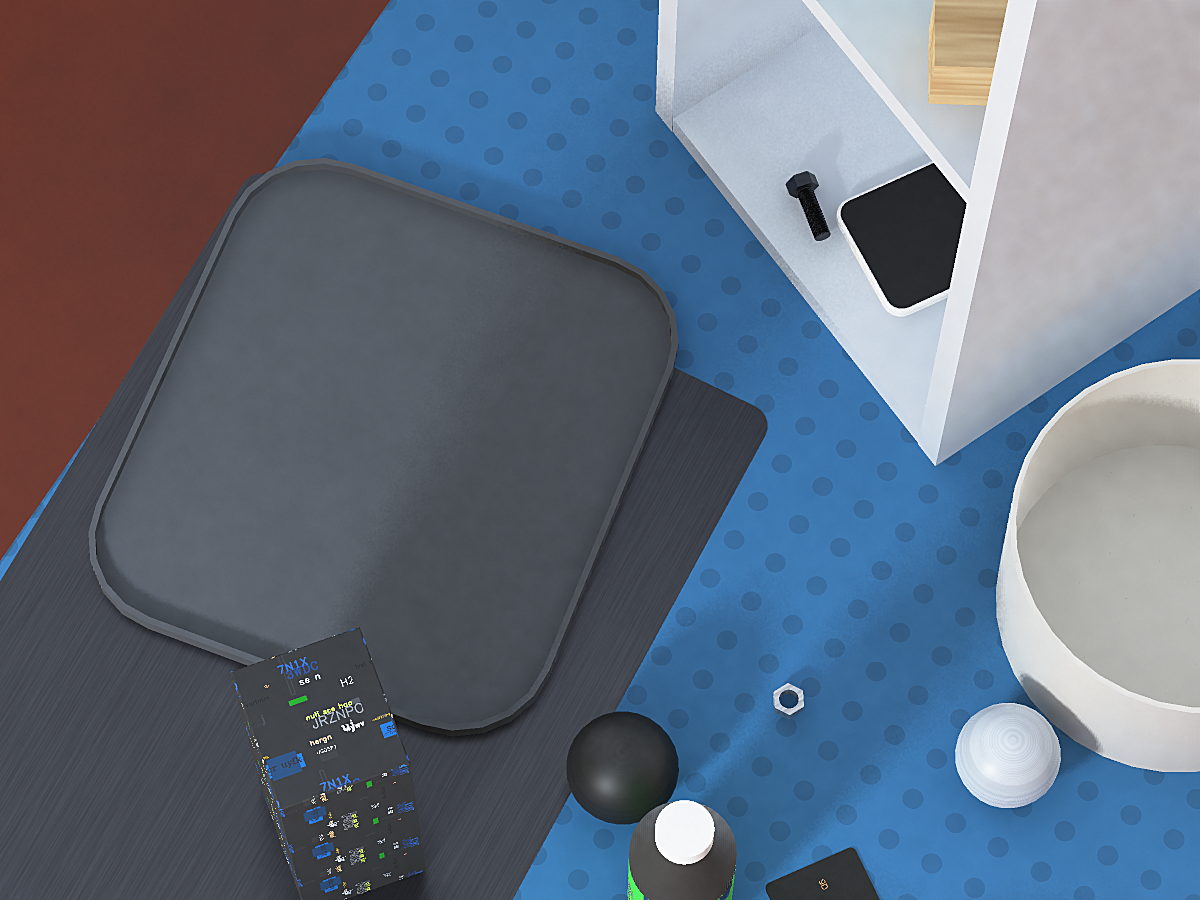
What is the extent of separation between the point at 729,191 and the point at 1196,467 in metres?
0.309

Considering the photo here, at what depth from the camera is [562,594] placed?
2253mm

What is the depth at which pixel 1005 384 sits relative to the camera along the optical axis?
2236 mm

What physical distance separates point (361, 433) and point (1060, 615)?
40.4cm

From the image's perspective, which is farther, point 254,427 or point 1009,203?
point 254,427

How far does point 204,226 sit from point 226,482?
835mm

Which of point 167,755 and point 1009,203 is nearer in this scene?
point 1009,203

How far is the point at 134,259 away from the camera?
3.075 m

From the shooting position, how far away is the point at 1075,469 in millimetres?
2280

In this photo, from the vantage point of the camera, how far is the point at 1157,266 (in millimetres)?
2231

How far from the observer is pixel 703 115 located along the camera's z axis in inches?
92.38

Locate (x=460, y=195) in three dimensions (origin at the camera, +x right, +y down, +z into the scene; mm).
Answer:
(-81, -147, 2346)

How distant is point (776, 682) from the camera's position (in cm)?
223.8

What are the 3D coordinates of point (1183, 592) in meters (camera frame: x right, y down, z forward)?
(0.324, 0.079, 2.253)

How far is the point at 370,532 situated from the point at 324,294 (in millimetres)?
148

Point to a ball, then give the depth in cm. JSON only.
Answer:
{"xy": [1007, 755], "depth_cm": 216.5}

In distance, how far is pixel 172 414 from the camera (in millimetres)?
2292

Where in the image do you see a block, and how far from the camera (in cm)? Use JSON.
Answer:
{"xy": [963, 50], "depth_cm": 195.9}
